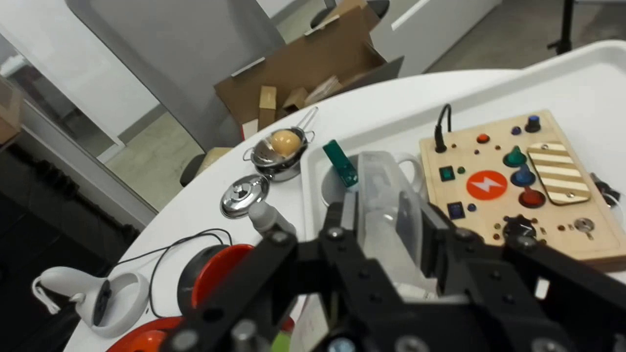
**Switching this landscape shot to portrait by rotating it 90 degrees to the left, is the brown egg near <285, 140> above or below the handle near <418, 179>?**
Below.

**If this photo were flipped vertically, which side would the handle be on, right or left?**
Right.

